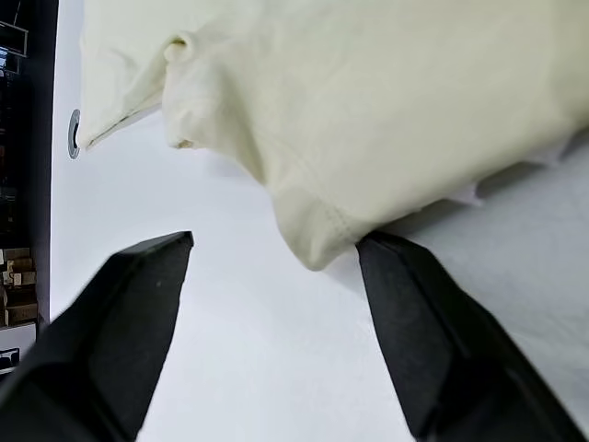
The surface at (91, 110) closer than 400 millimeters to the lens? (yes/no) Yes
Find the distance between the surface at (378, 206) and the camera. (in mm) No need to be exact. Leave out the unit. 83
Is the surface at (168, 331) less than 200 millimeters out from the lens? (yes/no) Yes
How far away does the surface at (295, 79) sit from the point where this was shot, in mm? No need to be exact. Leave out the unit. 102
